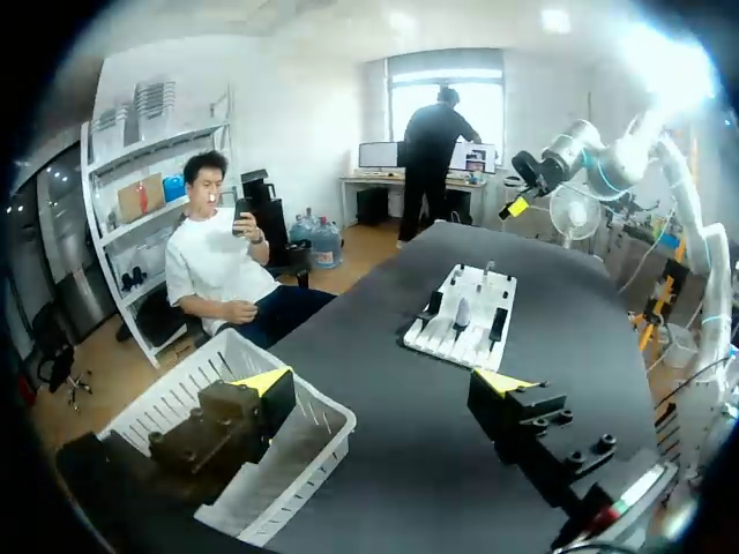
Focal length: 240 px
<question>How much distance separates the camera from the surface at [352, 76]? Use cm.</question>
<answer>245.5</answer>
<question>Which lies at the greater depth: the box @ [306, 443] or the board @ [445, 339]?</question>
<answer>board</answer>
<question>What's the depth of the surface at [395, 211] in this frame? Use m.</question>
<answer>3.457</answer>
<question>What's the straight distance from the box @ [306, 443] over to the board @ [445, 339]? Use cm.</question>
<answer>25.5</answer>
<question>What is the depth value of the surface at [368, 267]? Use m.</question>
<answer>2.269</answer>
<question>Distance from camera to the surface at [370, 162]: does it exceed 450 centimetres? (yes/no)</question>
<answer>no</answer>
